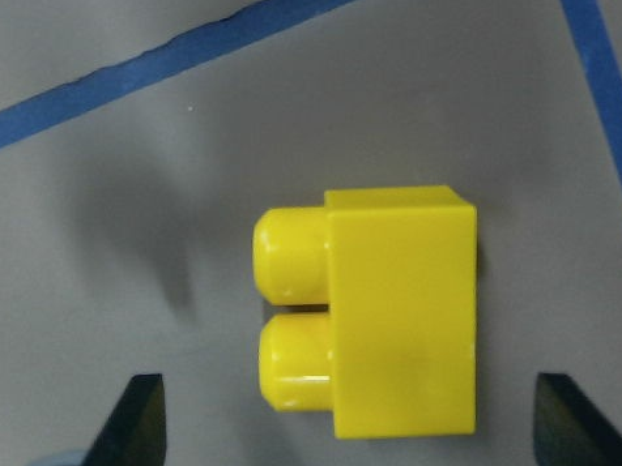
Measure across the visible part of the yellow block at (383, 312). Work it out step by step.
Actual size: about 5.6 cm
Endpoints: (276, 316), (475, 309)
Size in the image = sqrt((475 - 276)^2 + (316 - 309)^2) = 199 px
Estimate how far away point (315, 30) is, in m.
0.172
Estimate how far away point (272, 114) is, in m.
0.176
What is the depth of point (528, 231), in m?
0.183
